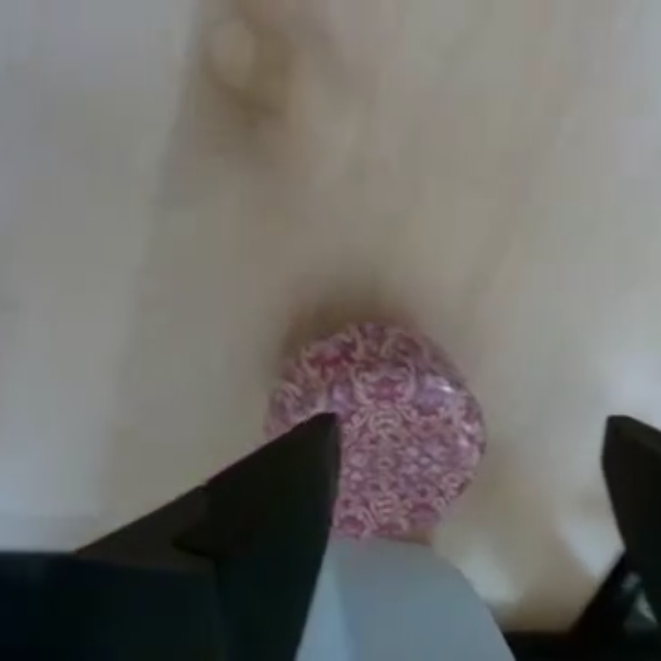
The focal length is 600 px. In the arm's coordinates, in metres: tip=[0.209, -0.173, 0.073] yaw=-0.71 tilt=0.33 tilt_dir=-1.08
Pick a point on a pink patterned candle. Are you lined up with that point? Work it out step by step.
Pink patterned candle: at (380, 423)
Going straight down, the gripper lands at: (365, 283)
Offset right in the picture ≈ -0.005 m (measured in the arm's xy plane; from this camera angle, the point appears right of the landing spot)
Offset up in the picture ≈ -0.026 m
Picture right, in the arm's axes = (cos(yaw), sin(yaw)) = (cos(-0.71), sin(-0.71)) = (0.758, -0.652)
Picture up, in the arm's axes = (-sin(yaw), cos(yaw)) = (0.652, 0.758)
Move = offset right × picture right + offset up × picture up = -0.005 × (0.758, -0.652) + (-0.026) × (0.652, 0.758) = (-0.021, -0.016) m
Target = tip + move = (0.209, -0.173) + (-0.021, -0.016) = (0.188, -0.189) m
Distance to move = √((-0.021)² + (-0.016)²) = 0.026 m
Lined up (within 0.02 m)? 0.026 ≥ 0.02, so no
